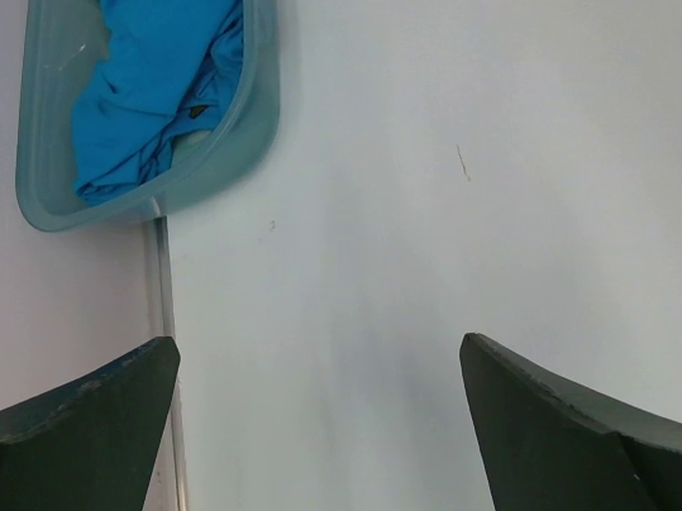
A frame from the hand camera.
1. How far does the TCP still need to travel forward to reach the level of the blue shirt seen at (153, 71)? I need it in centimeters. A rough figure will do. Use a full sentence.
Along the gripper's pointing direction, the blue shirt seen at (153, 71) lies ahead of the fingertips by 31 centimeters.
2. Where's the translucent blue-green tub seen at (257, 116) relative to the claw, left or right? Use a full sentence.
To line up with the translucent blue-green tub seen at (257, 116), the gripper must shift left.
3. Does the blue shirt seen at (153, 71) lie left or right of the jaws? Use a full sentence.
For alignment with the blue shirt seen at (153, 71), the direction of travel is left.
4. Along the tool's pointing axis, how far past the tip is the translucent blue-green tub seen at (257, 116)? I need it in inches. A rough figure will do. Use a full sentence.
The forward distance from the fingertips along the tool axis to the translucent blue-green tub seen at (257, 116) is 9 inches.
